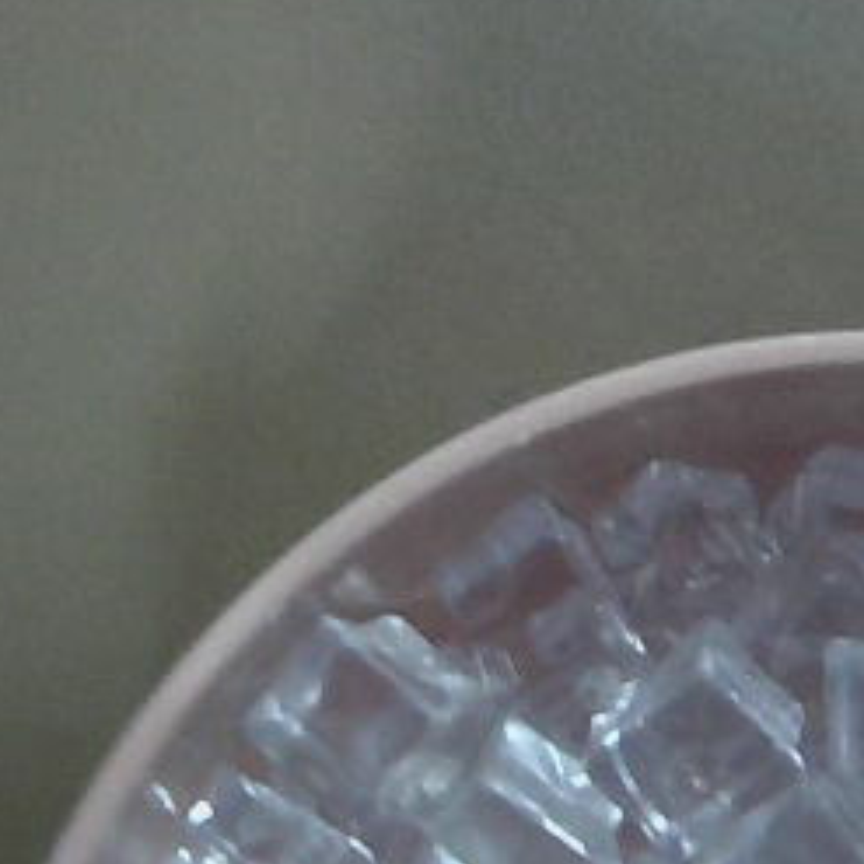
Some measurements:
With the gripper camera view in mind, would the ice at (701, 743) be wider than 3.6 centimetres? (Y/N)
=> N
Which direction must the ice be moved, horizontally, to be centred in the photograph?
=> left
